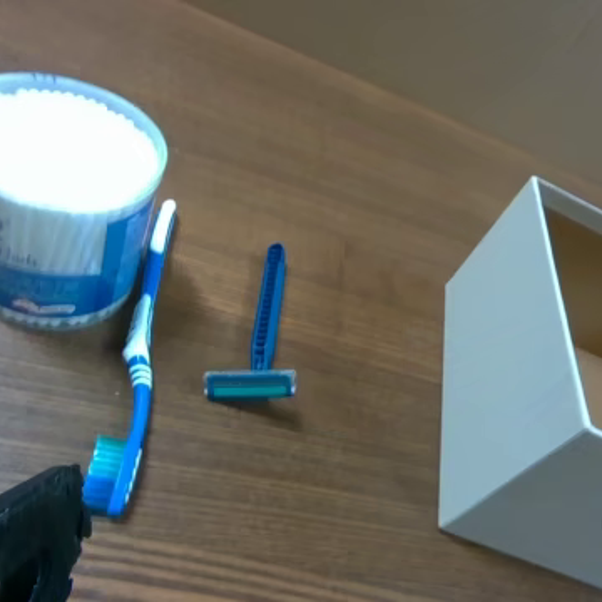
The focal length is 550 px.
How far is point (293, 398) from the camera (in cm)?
27.8
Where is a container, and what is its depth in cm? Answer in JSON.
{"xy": [49, 256], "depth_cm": 21.3}
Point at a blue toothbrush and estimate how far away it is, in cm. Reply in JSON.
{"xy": [116, 459], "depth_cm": 21.7}
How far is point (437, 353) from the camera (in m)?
0.35
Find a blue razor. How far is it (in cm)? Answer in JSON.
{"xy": [260, 383], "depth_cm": 25.7}
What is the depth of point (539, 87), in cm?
58.3
